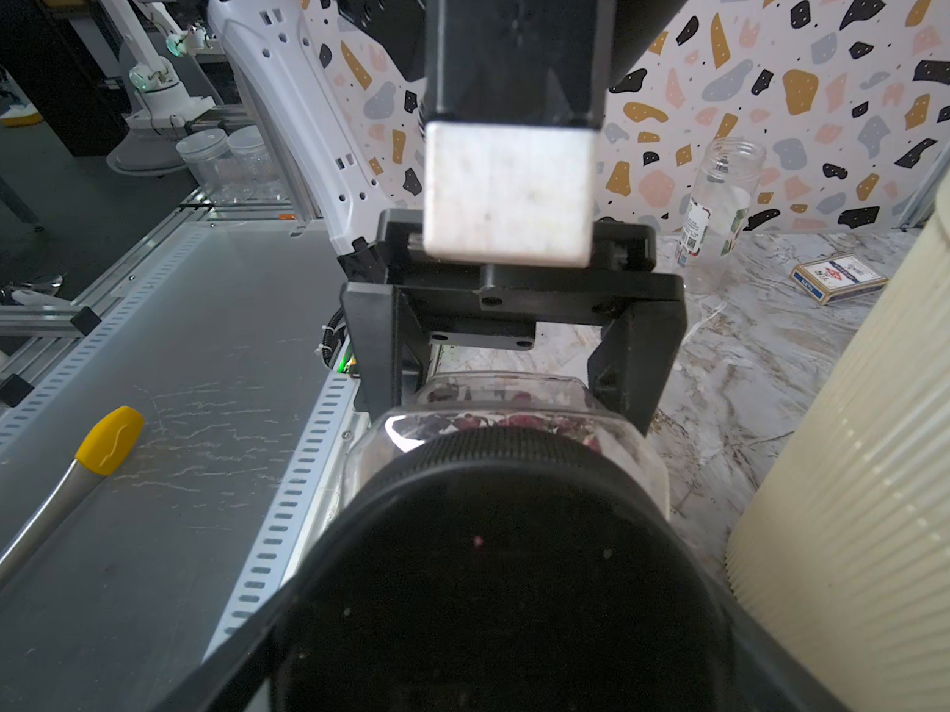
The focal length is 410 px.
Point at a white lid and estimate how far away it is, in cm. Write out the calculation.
Location: (205, 144)
Edge pixels: (179, 154), (227, 138)
Apparent size = √((227 − 179)² + (154 − 138)²) = 51 px
Real size ≈ 8.7 cm
Depth = focal length × real size ÷ apparent size = 410 × 8.7 ÷ 51 = 69.9 cm
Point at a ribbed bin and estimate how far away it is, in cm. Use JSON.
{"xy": [913, 538], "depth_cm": 16.4}
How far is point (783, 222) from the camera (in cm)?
69.3
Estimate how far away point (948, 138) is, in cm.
58.8
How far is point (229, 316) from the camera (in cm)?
57.7
